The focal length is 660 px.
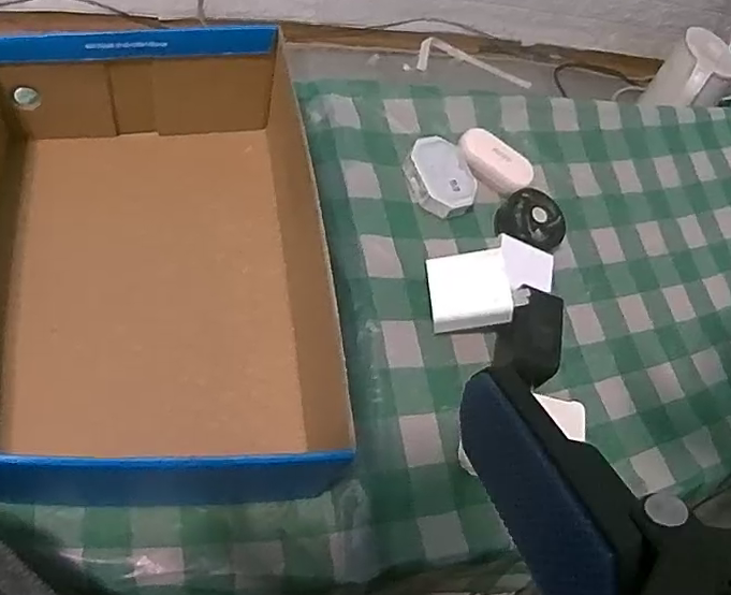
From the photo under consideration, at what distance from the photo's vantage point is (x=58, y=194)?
461 mm

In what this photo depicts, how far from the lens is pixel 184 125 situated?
50.4cm

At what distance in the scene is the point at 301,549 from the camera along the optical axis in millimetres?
386

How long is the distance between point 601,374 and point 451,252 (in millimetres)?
162

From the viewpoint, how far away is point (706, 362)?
0.547m

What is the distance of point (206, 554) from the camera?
0.370 metres

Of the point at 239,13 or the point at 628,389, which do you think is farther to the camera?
the point at 239,13

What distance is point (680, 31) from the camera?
1225 millimetres

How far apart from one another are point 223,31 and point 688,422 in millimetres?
483

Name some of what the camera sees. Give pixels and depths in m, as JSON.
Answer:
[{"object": "green checked table", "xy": [673, 228], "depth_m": 0.617}, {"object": "empty blue cardboard box", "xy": [131, 271], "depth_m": 0.449}]

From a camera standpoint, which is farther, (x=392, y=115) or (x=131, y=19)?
(x=131, y=19)

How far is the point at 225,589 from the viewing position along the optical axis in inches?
14.53

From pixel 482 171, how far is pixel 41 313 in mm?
374

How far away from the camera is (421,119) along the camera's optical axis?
0.574 m

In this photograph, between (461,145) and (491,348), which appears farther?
(461,145)

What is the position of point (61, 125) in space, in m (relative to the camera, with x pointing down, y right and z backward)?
(-0.136, -0.242, -0.474)

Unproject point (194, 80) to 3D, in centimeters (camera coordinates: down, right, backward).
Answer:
(-16.3, -12.6, -46.3)

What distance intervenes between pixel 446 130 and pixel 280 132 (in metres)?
0.179
